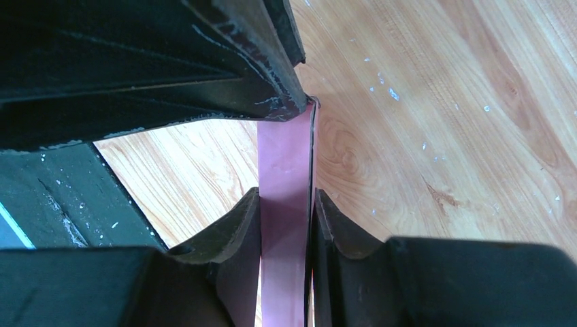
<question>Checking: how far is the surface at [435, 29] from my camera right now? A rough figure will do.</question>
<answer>approx. 17 centimetres</answer>
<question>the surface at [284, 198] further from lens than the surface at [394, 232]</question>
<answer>no</answer>
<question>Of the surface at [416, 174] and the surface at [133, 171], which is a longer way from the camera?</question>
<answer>the surface at [133, 171]</answer>
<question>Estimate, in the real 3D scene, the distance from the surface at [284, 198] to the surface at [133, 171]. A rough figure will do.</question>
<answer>approx. 17 centimetres</answer>
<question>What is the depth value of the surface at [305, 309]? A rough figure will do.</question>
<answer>approx. 13 centimetres</answer>
